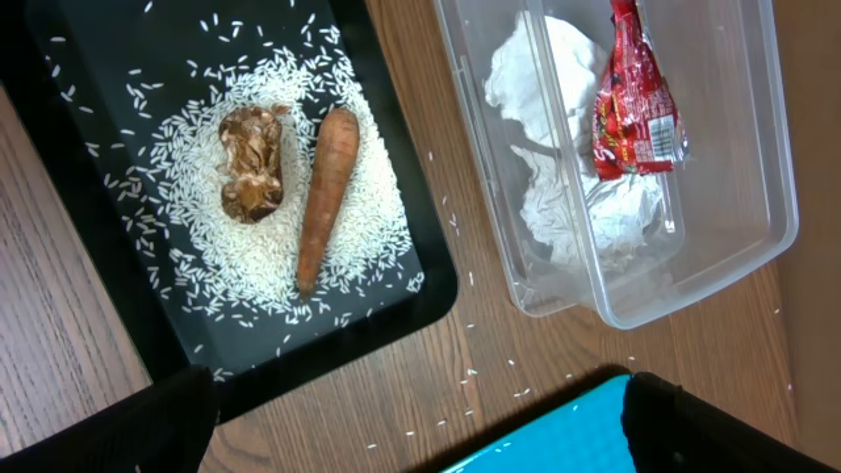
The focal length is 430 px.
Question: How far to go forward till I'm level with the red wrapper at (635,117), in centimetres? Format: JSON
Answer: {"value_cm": 26.9}

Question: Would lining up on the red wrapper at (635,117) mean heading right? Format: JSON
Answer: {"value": true}

